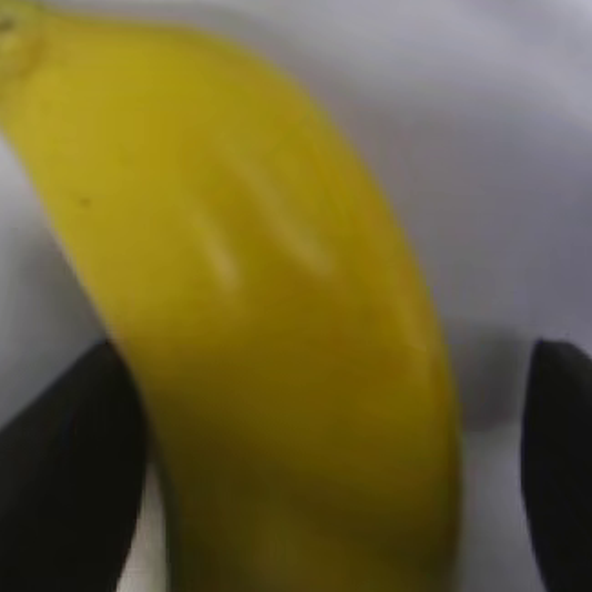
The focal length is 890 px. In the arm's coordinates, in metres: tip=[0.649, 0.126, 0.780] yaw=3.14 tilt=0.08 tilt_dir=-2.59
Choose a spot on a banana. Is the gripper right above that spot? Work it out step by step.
Banana: at (235, 308)
Where the gripper would land: (326, 402)
Offset right in the picture ~ -0.011 m
Offset up in the picture ~ 0.021 m
Picture right, in the arm's axes = (cos(yaw), sin(yaw)) = (cos(3.14), sin(3.14)) = (-1.000, 0.002)
Picture up, in the arm's axes = (-sin(yaw), cos(yaw)) = (-0.002, -1.000)
Move = offset right * picture right + offset up * picture up = -0.011 * (-1.000, 0.002) + 0.021 * (-0.002, -1.000) = (0.011, -0.021) m
Target = tip + move = (0.649, 0.126) + (0.011, -0.021) = (0.660, 0.105) m
Length of the move = sqrt(0.011**2 + (-0.021)**2) = 0.024 m
Lined up (within 0.02 m)? 0.024 >= 0.02, so no
